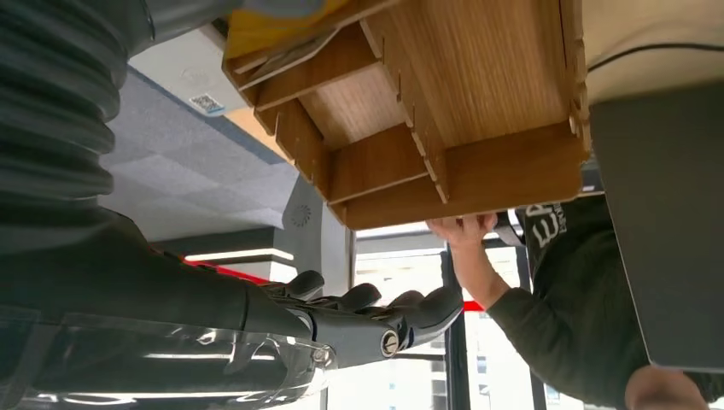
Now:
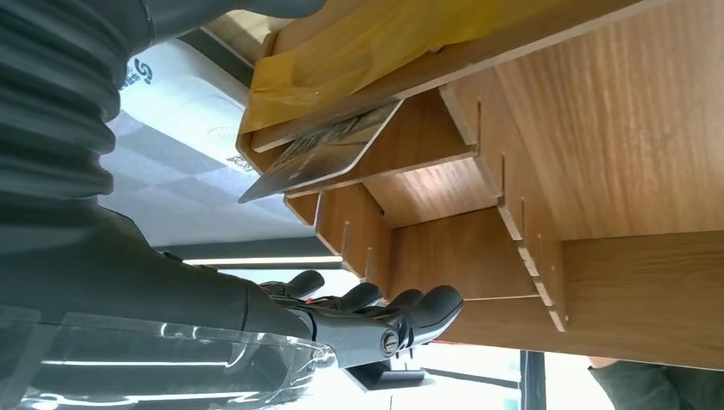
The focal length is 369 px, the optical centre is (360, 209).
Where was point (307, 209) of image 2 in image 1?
[270, 119]
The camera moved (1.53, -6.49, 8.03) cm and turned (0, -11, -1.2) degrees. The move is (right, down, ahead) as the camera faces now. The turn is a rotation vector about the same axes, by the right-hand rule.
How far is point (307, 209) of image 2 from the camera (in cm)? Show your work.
In image 1: (270, 119)
Lens distortion: small
Without the rotation = (270, 119) rotated by (0, 11, 1.2) degrees = (344, 120)
Parallax in y = 120 - 209 = -89 px
Pixels from centre = 120 - 209 = -89 px
Depth = (focal length · move down - pixels from centre · move ahead) / parallax = (369 · (-6.49) - (-89) · 8.03) / (-89) = (-2394.81 - (-714.67)) / (-89) = -1680.14 / (-89) = 18.9 cm
